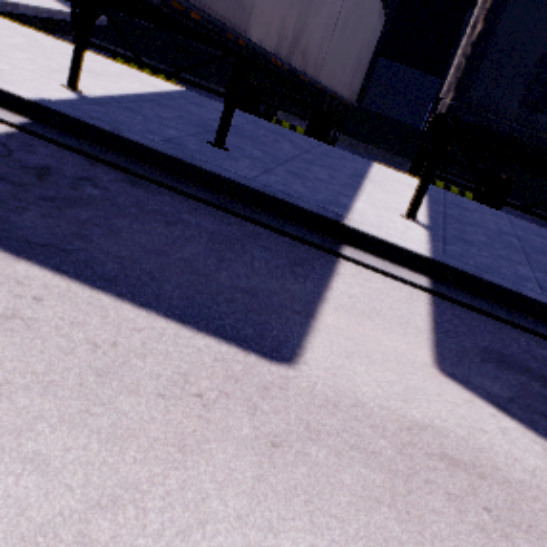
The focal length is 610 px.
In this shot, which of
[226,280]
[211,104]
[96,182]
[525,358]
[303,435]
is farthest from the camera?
[211,104]

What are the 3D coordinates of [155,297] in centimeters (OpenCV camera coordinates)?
(-86, 21, 456)

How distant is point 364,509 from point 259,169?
19.3ft

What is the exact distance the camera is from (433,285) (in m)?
6.73

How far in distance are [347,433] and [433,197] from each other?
303 inches

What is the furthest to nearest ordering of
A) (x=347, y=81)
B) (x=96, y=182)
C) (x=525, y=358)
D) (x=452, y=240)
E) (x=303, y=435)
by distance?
(x=347, y=81), (x=452, y=240), (x=96, y=182), (x=525, y=358), (x=303, y=435)

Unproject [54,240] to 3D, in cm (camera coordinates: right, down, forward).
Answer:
(-170, -22, 494)

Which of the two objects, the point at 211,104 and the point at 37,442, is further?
the point at 211,104

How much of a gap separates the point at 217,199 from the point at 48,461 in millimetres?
4707

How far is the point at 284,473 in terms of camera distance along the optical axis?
10.2 feet

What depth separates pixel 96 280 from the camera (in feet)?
14.8

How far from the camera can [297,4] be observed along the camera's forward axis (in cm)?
906

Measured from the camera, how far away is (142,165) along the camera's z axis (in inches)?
292

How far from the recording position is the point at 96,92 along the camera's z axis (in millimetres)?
9431

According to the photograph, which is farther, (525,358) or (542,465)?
(525,358)

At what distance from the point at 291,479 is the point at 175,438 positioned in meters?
0.65

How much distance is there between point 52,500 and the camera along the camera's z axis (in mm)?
2517

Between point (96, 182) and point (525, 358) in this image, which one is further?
point (96, 182)

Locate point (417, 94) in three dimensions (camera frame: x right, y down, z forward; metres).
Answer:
(4.50, -5.36, 19.62)

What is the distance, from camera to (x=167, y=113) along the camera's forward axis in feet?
31.9

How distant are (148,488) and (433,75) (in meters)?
18.7

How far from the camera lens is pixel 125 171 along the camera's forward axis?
282 inches

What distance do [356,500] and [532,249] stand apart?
7374 millimetres
